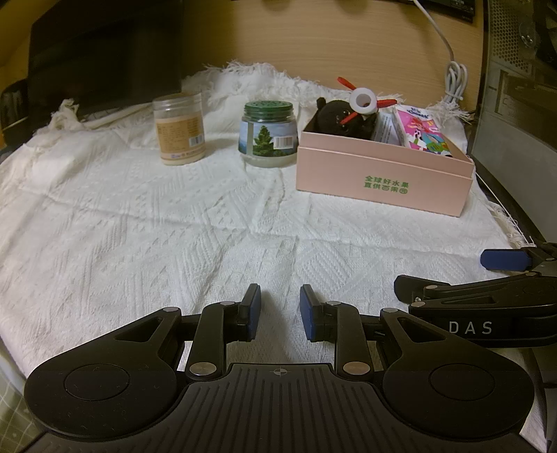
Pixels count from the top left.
the spot at pixel <268, 203> depth estimate (cm) = 28.6
camera depth of the green-lidded jar (cm) = 32.5
